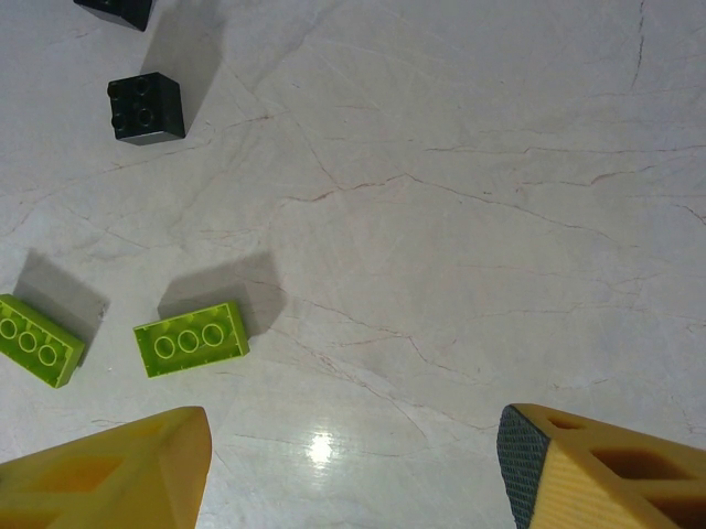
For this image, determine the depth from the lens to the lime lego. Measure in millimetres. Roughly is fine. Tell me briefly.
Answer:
250 millimeters or so.
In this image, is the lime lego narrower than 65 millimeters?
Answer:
yep
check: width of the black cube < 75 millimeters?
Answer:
yep
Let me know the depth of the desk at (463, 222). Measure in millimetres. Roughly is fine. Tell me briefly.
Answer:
Depth: 223 millimeters.
